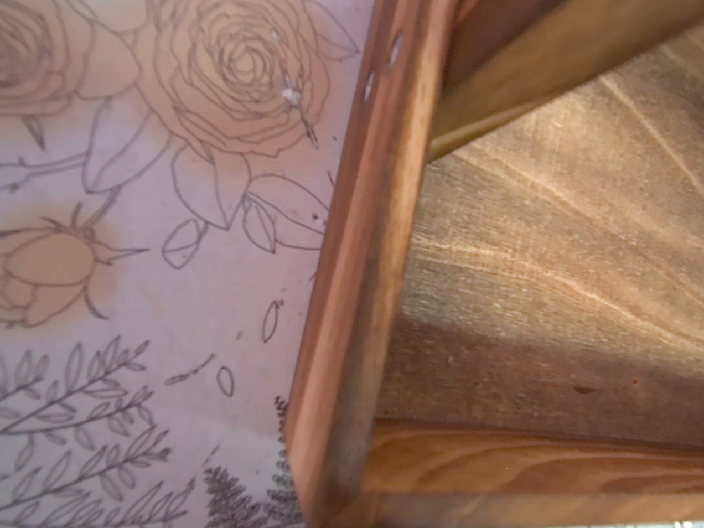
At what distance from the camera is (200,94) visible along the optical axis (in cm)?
8.8

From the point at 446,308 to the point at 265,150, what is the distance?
0.194 feet

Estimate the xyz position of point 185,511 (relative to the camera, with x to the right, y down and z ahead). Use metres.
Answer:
(-0.036, 0.051, 0.088)

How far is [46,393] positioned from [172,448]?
0.026 metres

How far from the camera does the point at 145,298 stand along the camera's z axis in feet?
0.283

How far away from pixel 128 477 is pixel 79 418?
15 mm

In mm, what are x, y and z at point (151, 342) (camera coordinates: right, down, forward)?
(-42, 16, 87)

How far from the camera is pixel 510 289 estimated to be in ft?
0.341

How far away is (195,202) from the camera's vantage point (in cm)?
8.8

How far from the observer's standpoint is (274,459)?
3.62 inches

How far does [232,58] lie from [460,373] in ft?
0.306

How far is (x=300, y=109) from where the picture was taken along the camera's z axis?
9.4 cm

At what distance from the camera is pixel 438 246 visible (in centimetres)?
9.8

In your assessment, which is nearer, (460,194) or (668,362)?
(460,194)

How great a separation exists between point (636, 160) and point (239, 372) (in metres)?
0.140

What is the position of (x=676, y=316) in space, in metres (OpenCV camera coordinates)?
(0.123, 0.019, 0.125)

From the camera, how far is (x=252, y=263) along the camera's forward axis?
3.59 inches

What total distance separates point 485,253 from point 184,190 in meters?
0.077

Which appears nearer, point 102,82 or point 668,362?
point 102,82

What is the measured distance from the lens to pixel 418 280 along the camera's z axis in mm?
97

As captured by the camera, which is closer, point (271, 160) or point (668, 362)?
point (271, 160)
